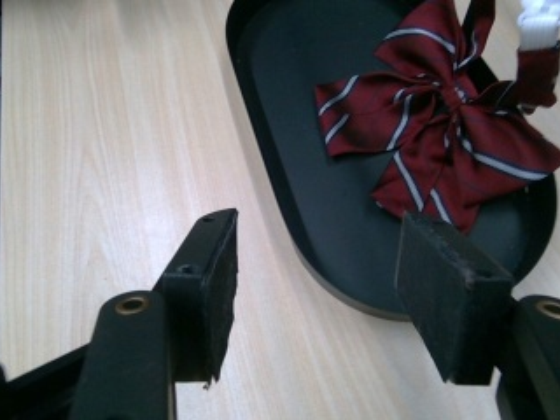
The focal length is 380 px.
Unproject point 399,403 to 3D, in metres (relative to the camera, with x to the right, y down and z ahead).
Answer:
(0.065, 0.105, 0.205)

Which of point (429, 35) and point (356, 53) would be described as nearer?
point (429, 35)

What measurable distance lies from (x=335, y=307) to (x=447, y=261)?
0.158 metres

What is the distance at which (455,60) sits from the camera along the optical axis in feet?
0.737

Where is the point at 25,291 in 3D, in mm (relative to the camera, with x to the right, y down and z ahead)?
(-170, 55, 253)

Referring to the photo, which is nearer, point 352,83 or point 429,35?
point 429,35

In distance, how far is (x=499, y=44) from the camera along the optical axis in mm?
285

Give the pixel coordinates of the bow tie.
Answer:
(452, 102)

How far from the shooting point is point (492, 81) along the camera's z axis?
0.236 meters

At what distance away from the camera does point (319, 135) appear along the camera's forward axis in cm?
26.9

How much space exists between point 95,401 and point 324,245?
195mm

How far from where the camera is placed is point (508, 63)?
0.907 ft

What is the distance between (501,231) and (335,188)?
0.104 metres

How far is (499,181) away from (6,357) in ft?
1.039

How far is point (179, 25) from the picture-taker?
33.6 cm

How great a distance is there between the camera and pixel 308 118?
276 mm

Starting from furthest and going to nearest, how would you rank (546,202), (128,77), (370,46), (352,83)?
(128,77) > (370,46) > (352,83) > (546,202)

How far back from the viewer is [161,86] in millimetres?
310

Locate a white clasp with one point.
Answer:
(545, 11)
